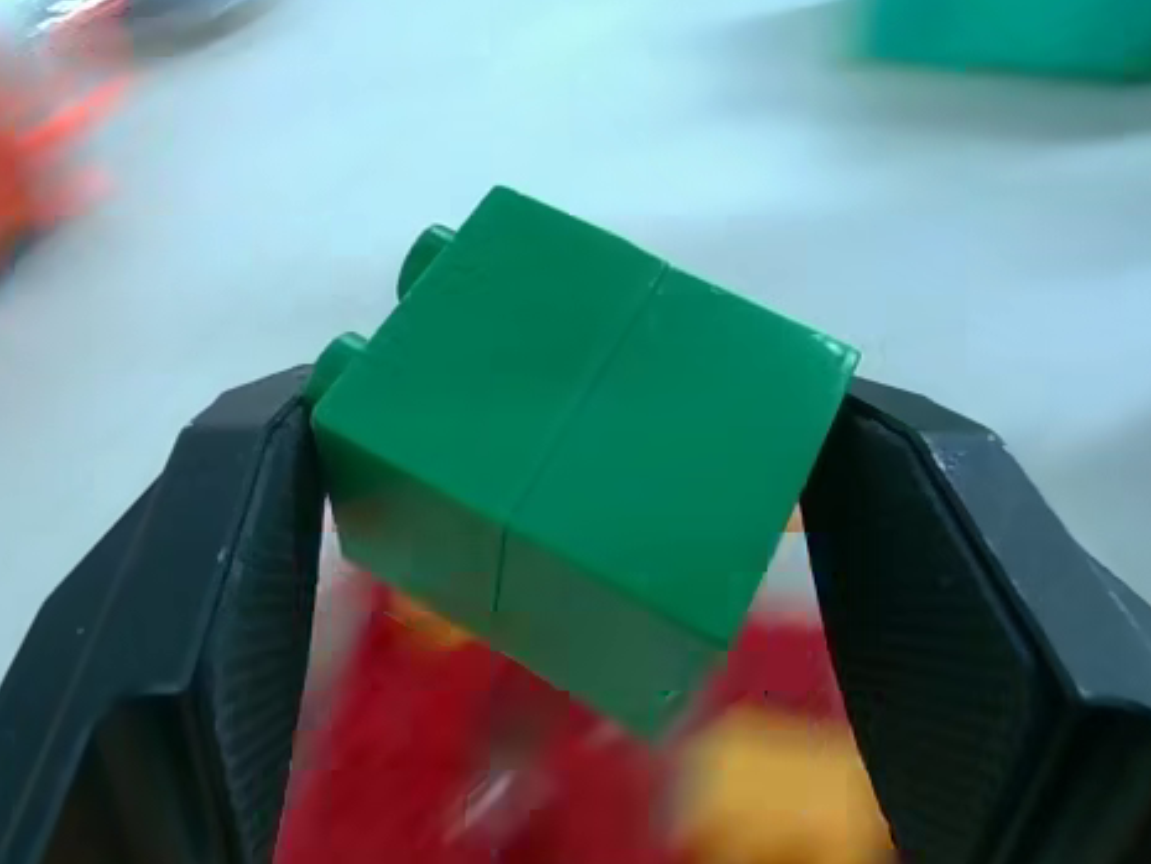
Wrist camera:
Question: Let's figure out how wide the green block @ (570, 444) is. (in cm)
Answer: 4.5 centimeters

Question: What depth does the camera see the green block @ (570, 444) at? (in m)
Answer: 0.087 meters

